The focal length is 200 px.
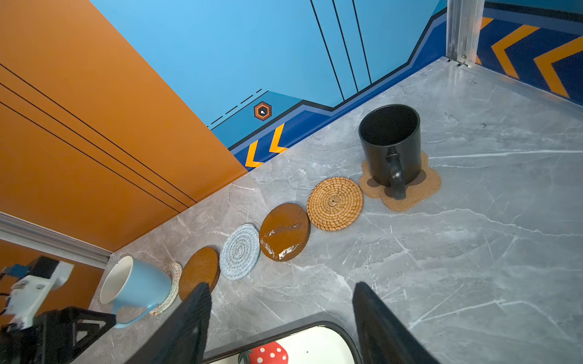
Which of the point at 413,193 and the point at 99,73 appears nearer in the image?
the point at 413,193

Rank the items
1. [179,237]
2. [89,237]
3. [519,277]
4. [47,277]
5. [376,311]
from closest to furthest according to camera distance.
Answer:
[376,311] < [519,277] < [47,277] < [179,237] < [89,237]

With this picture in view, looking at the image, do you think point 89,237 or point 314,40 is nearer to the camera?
point 314,40

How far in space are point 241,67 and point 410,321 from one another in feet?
1.601

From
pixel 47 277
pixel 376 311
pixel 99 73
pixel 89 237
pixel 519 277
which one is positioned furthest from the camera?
pixel 89 237

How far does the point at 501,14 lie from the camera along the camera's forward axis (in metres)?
0.374

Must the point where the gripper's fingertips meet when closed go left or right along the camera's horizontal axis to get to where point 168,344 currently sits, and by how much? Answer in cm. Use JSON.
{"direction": "left", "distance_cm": 3.3}

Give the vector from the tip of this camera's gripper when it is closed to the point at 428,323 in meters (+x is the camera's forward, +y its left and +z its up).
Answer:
(0.143, -0.168, -0.111)

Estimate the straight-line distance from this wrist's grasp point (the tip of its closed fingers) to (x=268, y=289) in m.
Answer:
0.297

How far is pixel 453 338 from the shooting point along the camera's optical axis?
223mm

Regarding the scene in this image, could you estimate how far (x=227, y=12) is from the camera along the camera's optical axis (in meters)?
0.371

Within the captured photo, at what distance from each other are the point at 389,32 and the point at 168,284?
71.2cm

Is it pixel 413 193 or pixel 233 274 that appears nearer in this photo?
pixel 413 193

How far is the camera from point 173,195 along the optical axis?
625 millimetres

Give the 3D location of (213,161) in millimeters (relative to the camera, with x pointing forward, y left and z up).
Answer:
(571, 199, 38)

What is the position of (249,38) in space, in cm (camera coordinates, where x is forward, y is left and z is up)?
(40.3, 7.0, 25.4)

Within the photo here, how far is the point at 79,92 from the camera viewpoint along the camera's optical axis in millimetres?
408

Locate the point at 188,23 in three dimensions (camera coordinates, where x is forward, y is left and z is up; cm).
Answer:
(37.1, 17.5, 26.0)

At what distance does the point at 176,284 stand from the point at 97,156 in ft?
1.157

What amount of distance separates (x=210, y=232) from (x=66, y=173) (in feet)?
1.271

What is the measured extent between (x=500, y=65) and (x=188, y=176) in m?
0.769

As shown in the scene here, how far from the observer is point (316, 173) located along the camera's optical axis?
0.453m

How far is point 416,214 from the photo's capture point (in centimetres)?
30.8

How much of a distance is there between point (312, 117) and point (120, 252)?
0.748m

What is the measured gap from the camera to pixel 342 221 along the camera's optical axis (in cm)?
35.3

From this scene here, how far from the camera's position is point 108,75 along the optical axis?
1.309ft

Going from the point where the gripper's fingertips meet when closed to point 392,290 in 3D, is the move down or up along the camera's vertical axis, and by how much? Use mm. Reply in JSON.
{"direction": "down", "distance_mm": 92}
